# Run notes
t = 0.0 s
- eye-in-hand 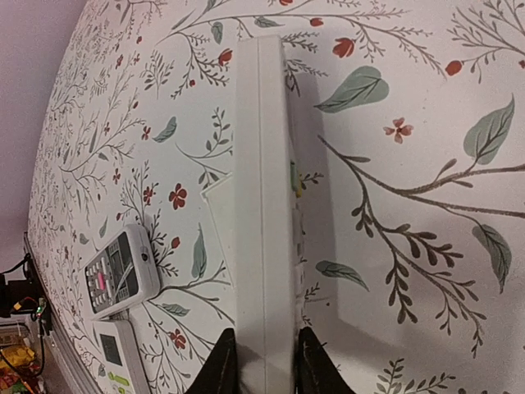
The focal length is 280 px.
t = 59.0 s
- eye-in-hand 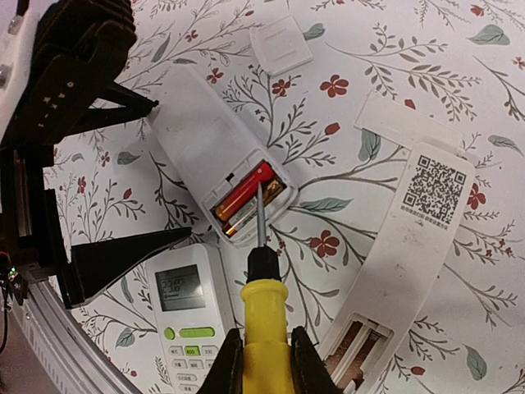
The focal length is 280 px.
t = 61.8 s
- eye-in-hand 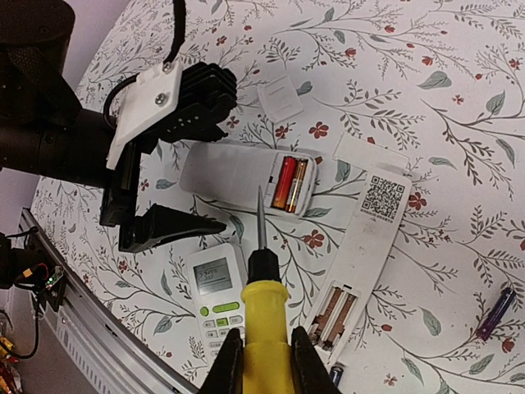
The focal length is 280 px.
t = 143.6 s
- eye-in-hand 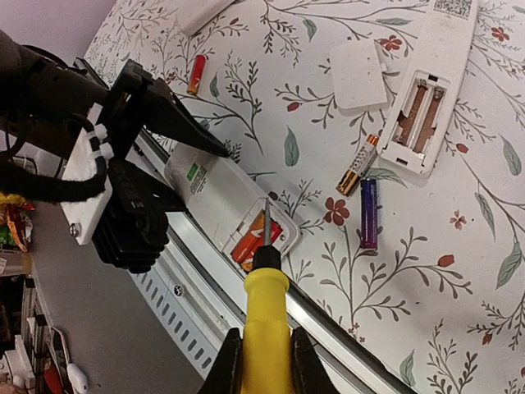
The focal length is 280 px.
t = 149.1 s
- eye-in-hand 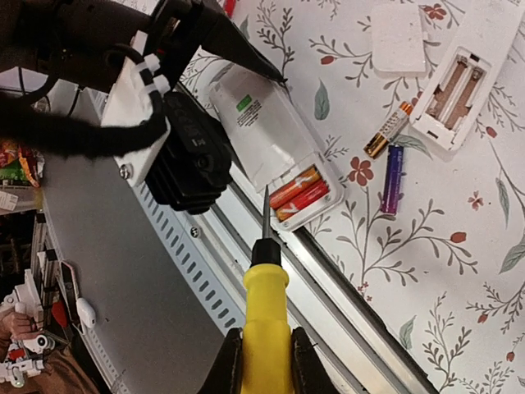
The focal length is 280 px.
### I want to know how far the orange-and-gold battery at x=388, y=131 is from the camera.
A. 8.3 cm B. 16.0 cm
B.

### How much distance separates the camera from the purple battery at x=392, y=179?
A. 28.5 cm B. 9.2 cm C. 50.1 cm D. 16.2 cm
D.

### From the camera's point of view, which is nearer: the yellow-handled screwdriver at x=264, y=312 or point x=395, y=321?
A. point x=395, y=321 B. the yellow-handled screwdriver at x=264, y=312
B.

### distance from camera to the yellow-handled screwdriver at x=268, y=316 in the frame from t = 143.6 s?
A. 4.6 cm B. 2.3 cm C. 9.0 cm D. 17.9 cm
C.

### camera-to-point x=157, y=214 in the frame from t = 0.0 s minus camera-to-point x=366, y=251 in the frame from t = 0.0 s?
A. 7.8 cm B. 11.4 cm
A.

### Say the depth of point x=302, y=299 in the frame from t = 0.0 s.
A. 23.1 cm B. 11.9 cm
B.

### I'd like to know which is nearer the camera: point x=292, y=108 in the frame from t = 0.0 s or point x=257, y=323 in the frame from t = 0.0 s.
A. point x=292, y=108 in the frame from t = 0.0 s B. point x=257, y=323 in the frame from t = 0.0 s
B.

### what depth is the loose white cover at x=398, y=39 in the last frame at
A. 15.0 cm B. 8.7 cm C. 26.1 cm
A.

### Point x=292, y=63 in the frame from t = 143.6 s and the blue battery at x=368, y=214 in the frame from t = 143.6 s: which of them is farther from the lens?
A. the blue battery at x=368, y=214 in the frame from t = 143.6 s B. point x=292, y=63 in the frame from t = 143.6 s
B.

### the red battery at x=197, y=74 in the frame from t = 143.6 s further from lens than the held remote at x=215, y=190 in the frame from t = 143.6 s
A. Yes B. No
A.

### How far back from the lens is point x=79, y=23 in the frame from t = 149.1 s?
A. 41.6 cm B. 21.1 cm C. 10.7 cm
C.

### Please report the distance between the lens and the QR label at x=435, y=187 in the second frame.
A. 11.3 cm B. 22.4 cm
A.

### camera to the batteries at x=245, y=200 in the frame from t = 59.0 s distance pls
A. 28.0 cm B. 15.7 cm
B.

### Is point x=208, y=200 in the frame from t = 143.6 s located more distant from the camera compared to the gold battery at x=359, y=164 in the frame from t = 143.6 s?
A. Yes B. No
A.

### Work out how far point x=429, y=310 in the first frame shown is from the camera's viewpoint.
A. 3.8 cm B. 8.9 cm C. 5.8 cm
B.

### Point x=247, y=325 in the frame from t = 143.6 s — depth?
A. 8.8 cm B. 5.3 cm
A.

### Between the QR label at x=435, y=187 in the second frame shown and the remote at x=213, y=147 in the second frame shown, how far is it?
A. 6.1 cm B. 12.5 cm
B.

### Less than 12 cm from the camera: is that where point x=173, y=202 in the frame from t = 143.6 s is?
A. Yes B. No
B.

